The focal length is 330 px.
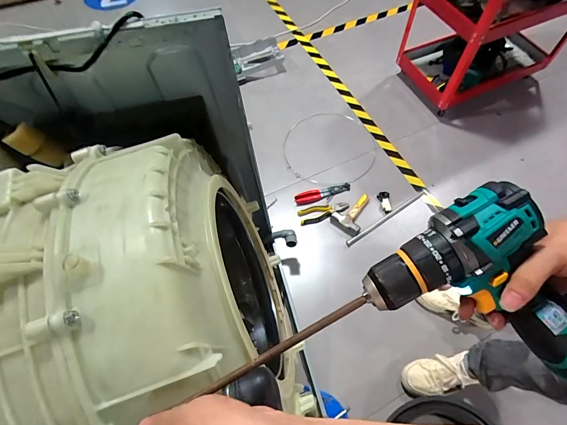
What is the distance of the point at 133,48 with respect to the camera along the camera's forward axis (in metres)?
0.467

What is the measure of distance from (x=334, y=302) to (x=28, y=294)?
0.823 metres

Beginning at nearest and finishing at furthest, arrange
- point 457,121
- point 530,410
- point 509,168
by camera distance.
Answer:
1. point 530,410
2. point 509,168
3. point 457,121

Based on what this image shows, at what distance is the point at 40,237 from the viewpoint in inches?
14.44

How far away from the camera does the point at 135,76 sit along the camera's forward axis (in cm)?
51.2

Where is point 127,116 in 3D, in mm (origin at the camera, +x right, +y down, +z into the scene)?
(-248, -156, 565)

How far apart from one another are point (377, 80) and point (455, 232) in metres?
1.448

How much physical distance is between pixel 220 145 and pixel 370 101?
39.46 inches

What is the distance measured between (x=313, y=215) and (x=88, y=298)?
0.918m

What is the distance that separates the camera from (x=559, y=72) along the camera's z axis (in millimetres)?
1417

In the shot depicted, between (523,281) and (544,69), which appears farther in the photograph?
(544,69)

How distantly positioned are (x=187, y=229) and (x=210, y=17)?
29.2 cm

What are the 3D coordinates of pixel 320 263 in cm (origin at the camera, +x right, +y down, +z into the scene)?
(13.3, 17.4, 110.7)

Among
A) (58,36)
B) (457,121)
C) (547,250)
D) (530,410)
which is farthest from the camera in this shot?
(457,121)

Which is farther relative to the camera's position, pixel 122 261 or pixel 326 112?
pixel 326 112

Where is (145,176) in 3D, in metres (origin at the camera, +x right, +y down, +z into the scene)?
(-0.150, -0.040, 0.384)

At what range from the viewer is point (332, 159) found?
1295 mm

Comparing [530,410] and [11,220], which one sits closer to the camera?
[11,220]

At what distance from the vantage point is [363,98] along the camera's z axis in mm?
1462

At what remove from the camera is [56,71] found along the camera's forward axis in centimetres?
47.2

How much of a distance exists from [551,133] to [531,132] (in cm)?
9.7

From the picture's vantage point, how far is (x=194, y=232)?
40.0 cm

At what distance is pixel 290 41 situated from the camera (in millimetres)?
1685
